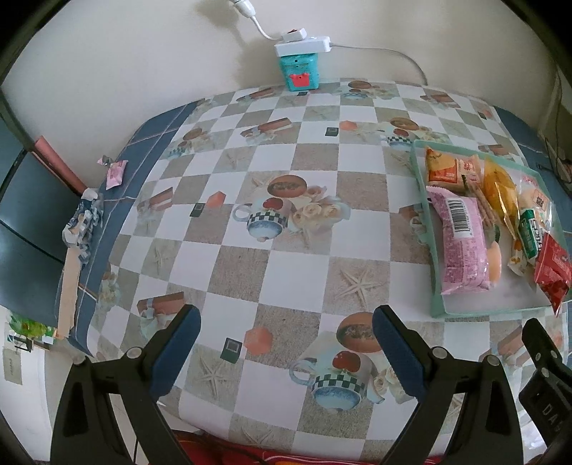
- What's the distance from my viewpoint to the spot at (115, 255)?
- The camera is 30.9cm from the spot at (115, 255).
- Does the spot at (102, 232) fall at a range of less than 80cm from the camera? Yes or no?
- Yes
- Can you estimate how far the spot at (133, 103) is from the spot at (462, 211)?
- They're about 90.2cm apart.
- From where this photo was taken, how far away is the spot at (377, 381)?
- Roughly 16.3cm.
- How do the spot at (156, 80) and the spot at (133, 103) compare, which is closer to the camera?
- The spot at (156, 80) is nearer.
